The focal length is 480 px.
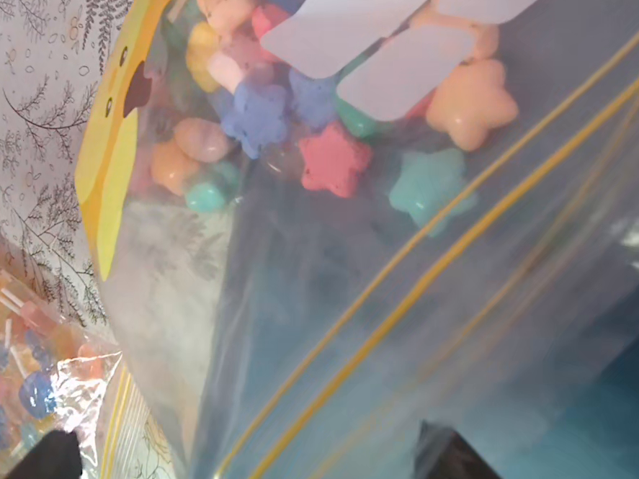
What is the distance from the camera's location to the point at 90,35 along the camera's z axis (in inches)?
10.09

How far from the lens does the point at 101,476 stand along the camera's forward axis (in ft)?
0.787

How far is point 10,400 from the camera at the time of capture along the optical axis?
0.872 ft

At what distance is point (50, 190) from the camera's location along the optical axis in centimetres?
27.8

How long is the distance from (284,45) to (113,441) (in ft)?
0.643

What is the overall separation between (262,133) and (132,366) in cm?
12.1

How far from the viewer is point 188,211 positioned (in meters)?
0.178

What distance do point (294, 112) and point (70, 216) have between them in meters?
0.185

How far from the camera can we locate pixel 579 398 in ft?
0.447

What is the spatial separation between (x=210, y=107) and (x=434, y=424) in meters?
0.115

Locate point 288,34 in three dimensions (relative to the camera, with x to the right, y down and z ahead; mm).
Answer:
(-10, -60, 146)

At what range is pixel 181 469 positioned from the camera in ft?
0.641

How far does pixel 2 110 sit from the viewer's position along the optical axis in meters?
0.311

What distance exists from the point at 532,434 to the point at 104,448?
194mm

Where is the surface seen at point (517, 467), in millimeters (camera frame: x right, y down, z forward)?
(50, 55, 145)

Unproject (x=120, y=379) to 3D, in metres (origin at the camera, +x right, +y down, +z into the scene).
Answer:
(-0.099, 0.063, 0.234)

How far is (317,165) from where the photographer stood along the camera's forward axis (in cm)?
15.0
